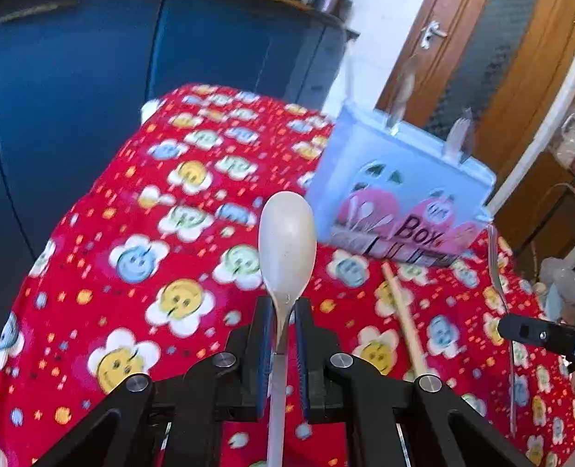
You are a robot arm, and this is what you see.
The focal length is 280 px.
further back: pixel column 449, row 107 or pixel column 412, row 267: pixel column 449, row 107
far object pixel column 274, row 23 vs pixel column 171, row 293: pixel column 274, row 23
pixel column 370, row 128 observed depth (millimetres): 181
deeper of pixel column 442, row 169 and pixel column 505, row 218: pixel column 505, row 218
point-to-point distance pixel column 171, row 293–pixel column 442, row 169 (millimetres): 214
